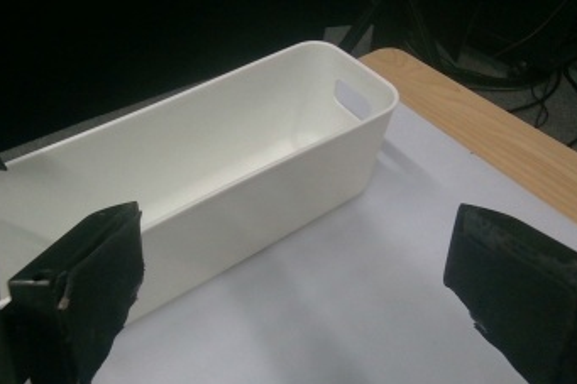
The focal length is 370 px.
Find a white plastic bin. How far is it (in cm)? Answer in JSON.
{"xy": [237, 158], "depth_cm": 32.6}
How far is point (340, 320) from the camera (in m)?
0.247
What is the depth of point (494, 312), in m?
0.076
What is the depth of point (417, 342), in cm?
23.5
